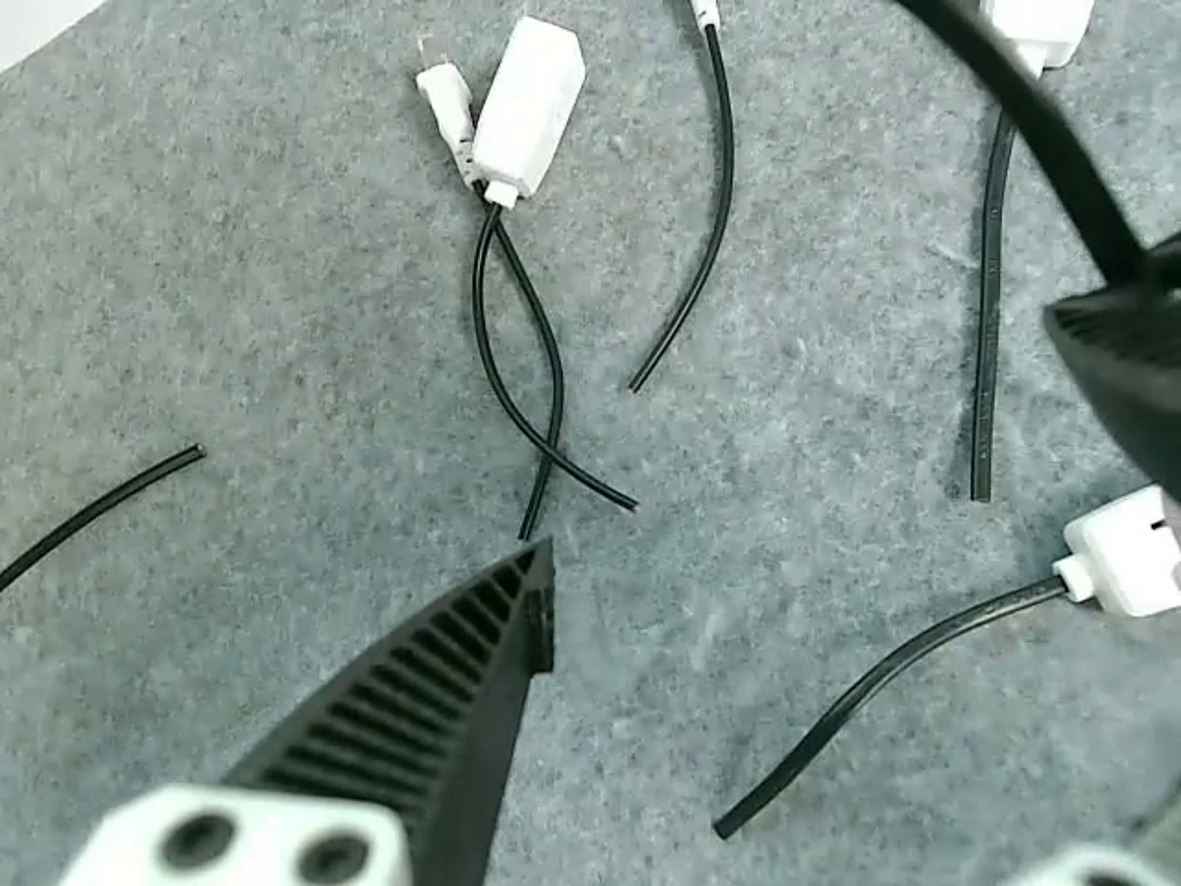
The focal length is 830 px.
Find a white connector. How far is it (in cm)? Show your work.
Pixel: (1126, 552)
Edges: (1101, 508), (1136, 615)
Apparent size = √((1136 − 1101)² + (615 − 508)²) = 113 px
Actual size ≈ 2.8 cm
Depth = focal length × actual size / apparent size = 830 × 2.8 / 113 = 20.6 cm
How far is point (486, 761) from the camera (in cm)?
10.0
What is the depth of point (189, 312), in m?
0.311
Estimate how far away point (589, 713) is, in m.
0.254
